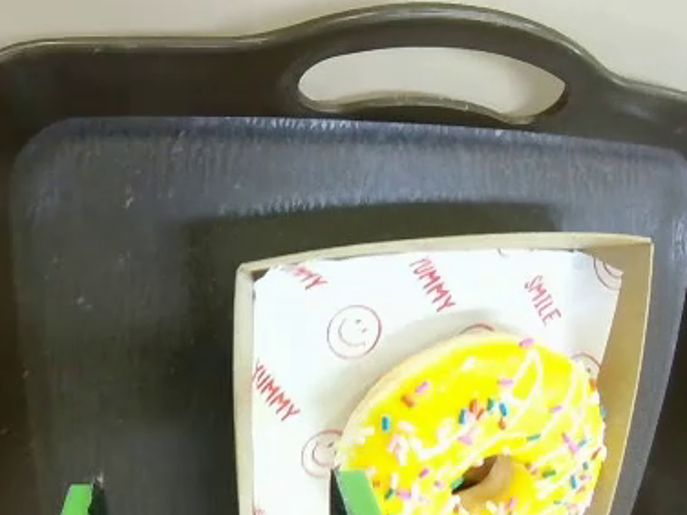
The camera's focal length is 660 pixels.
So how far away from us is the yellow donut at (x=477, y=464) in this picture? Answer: 20.6 cm.
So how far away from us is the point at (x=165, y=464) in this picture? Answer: 21.2 cm.
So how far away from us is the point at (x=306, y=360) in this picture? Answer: 20.3 cm.
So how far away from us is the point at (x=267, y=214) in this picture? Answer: 20.5 cm.
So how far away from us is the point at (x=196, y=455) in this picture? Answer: 21.4 cm.
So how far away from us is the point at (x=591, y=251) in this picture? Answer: 21.5 cm.
